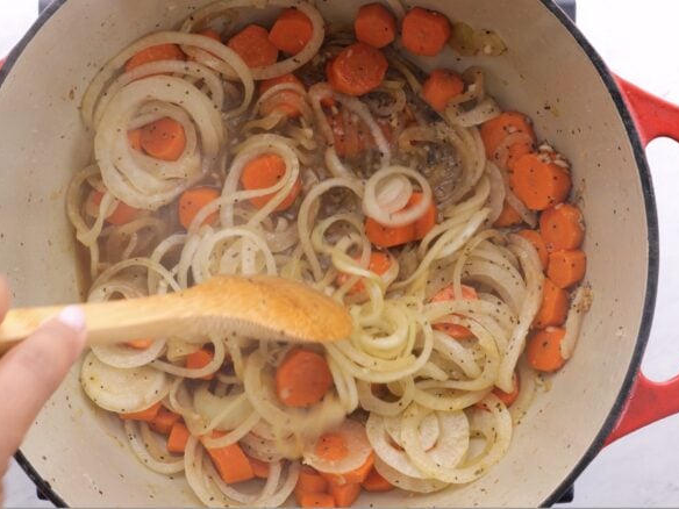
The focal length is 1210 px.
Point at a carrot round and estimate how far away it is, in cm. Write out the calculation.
Position in the image: (538, 181)
Opposite edges: (510, 169), (566, 194)
Span in pixels = sqrt((566 - 510)^2 + (194 - 169)^2) = 61 px
Actual span: about 2.6 cm
Distance = focal length * actual span / span in pixels = 1210 * 2.6 / 61 = 51.6 cm
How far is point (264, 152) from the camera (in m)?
0.528
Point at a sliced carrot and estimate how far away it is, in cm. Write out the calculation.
Position in the image: (405, 230)
Opposite edges: (369, 239), (436, 214)
Span in pixels = sqrt((436 - 369)^2 + (239 - 214)^2) = 72 px
Actual span: about 3.2 cm
Distance = focal length * actual span / span in pixels = 1210 * 3.2 / 72 = 53.8 cm
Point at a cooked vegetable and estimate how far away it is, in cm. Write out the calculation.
Position in the image: (357, 70)
Opposite edges: (328, 80), (386, 58)
Span in pixels = sqrt((386 - 328)^2 + (80 - 58)^2) = 62 px
Actual span: about 2.7 cm
Distance = focal length * actual span / span in pixels = 1210 * 2.7 / 62 = 52.7 cm
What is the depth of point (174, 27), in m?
0.515
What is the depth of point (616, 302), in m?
0.485
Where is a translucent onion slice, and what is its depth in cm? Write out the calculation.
Position in the image: (122, 386)
Opposite edges: (81, 378), (166, 393)
Span in pixels = sqrt((166 - 81)^2 + (393 - 378)^2) = 86 px
Actual span: about 3.7 cm
Distance = focal length * actual span / span in pixels = 1210 * 3.7 / 86 = 52.1 cm
